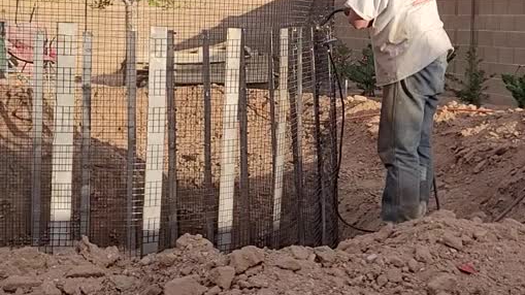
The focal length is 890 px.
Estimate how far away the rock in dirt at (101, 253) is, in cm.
427.0
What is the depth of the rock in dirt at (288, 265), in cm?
369.7
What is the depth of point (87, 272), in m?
3.947
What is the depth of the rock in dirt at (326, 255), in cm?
382.2
